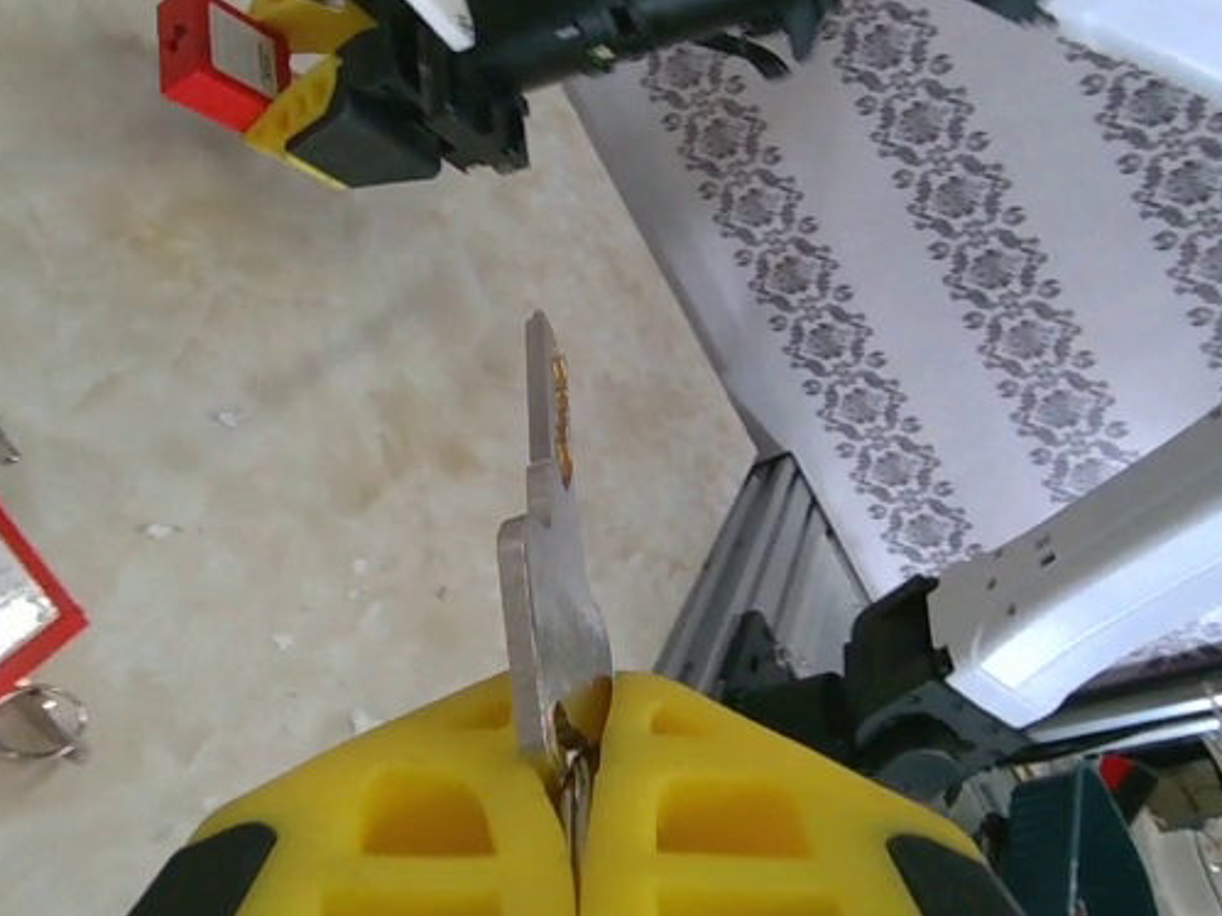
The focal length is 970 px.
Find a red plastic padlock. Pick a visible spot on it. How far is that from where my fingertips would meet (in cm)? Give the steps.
Where the fingertips would meet: at (582, 727), depth ~ 9.4 cm
Red plastic padlock: at (202, 47), depth ~ 32.5 cm
Ahead = object depth - fingertip depth = 32.5 - 9.4 = 23.1 cm
Right of the fingertips ~ -12.7 cm
Down from the fingertips ~ -14.5 cm
Straight-line distance = sqrt(ahead**2 + right**2 + down**2) = sqrt(23.1**2 + (-12.7)**2 + (-14.5)**2) = 30.1 cm
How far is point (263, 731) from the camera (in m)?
0.296
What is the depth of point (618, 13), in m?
0.298
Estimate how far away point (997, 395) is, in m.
0.727
